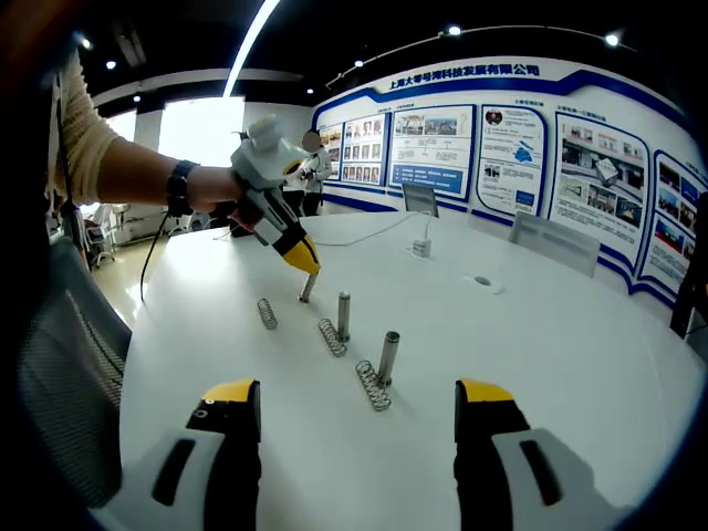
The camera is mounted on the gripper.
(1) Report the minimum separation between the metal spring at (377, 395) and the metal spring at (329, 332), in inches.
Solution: 0.8 inches.
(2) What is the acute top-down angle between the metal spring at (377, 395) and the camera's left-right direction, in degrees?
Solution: 70 deg.
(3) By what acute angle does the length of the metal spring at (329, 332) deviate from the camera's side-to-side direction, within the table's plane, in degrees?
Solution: 63 deg.
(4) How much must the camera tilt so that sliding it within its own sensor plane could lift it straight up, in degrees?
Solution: 22 deg.
